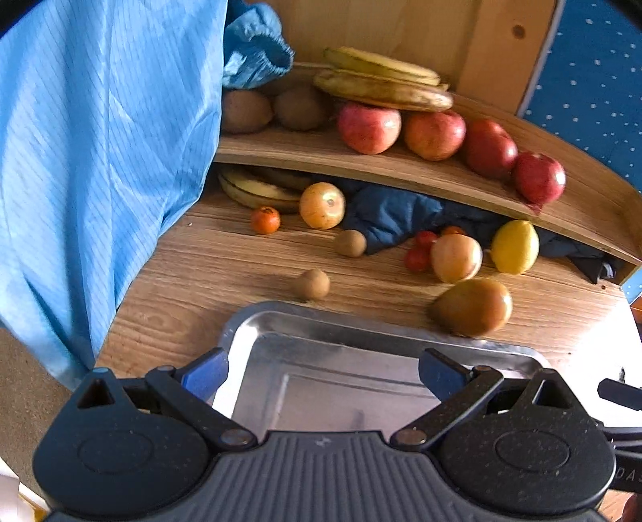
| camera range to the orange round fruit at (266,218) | 27.7 cm. |
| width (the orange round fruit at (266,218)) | 2.9 cm. |
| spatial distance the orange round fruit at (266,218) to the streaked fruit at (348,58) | 17.9 cm. |
